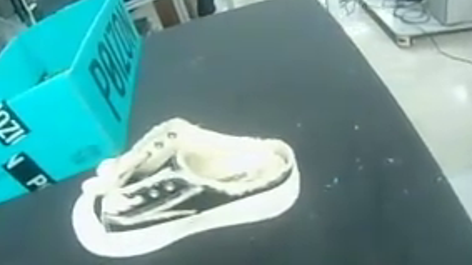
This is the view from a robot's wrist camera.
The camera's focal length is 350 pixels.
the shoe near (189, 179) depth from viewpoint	30.7 centimetres.
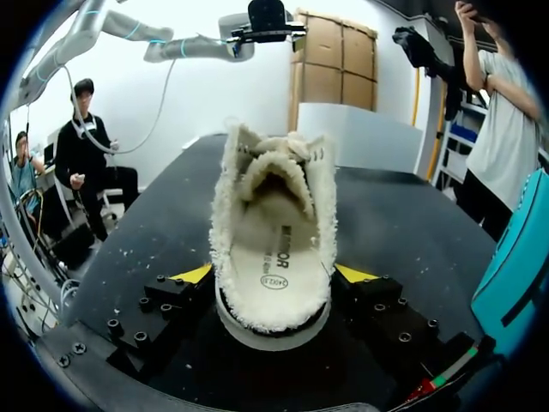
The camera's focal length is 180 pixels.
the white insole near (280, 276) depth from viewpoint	10.8 centimetres.
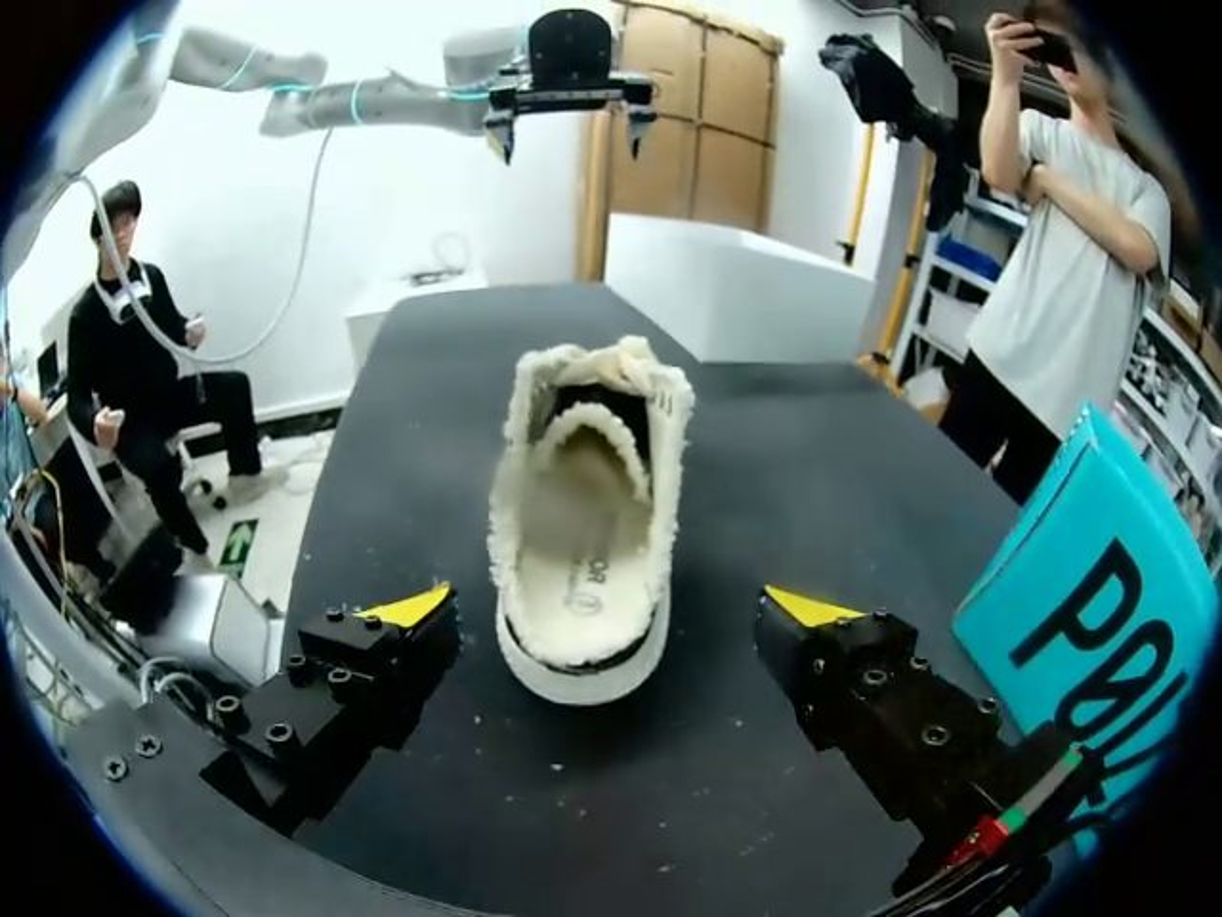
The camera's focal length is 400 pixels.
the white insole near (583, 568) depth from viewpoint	18.1 centimetres.
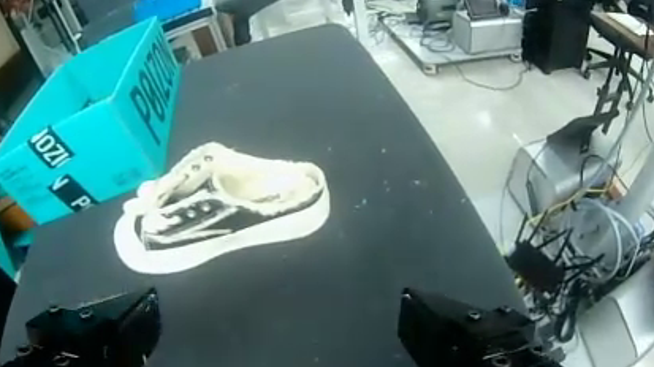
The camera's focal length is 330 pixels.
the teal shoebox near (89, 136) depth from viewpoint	40.6 centimetres.
